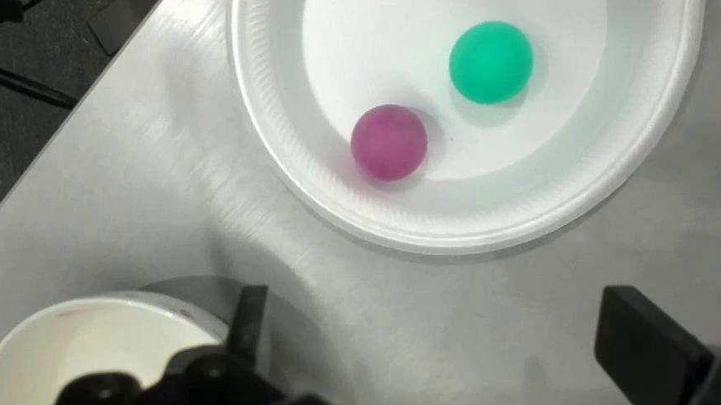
Operator: Width of the pink ball at (390, 143) please. (in cm) Tell me briefly.
Robot: Looks like 4.0 centimetres.
Operator: distance from camera to the green ball at (490, 63)? (in cm) Tell me briefly.
Robot: It's 29.1 centimetres away.
Operator: How wide is the green ball at (490, 63), for grasping purposes? (in cm) Tell me briefly.
Robot: Somewhere near 3.9 centimetres.
Operator: Where along the depth axis is the plate at (392, 36), counting from the camera? (in cm) Tell me briefly.
Robot: Depth: 32.4 centimetres.
Operator: Distance, the pink ball at (390, 143) to the plate at (392, 36)? (in cm) Tell me briefly.
Robot: approx 6.1 centimetres
